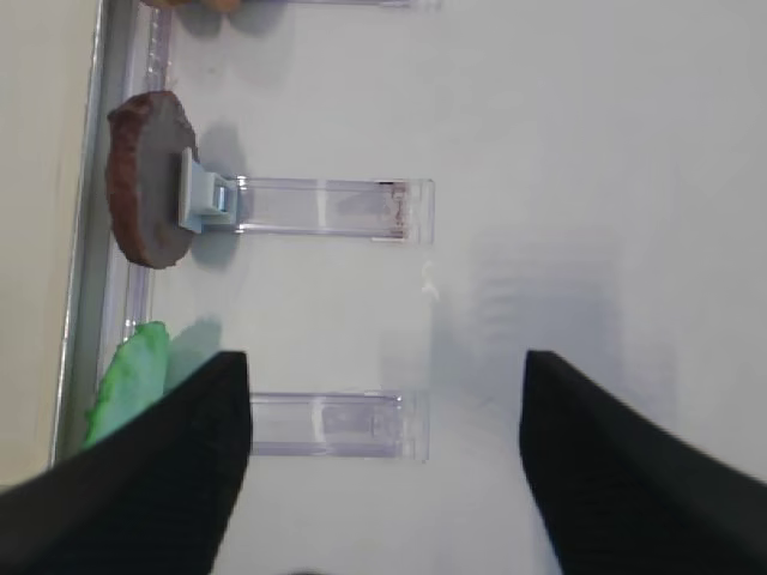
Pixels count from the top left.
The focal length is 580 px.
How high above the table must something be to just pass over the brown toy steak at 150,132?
9.6 centimeters

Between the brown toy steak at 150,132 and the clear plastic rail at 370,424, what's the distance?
19.6 centimeters

